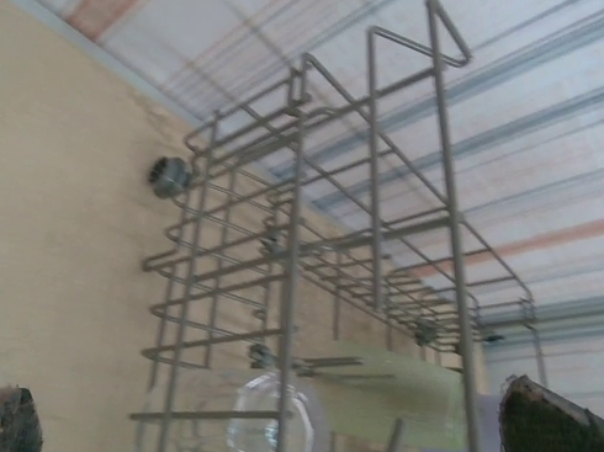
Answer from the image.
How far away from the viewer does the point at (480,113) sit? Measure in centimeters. around 49.3 centimeters
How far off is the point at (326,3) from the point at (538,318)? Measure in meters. around 0.790 meters
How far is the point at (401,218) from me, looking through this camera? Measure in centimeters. around 66.0 centimeters
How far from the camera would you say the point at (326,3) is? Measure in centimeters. around 38.4 centimeters
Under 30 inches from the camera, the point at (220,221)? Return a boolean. true
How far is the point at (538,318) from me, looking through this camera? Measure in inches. around 37.2 inches
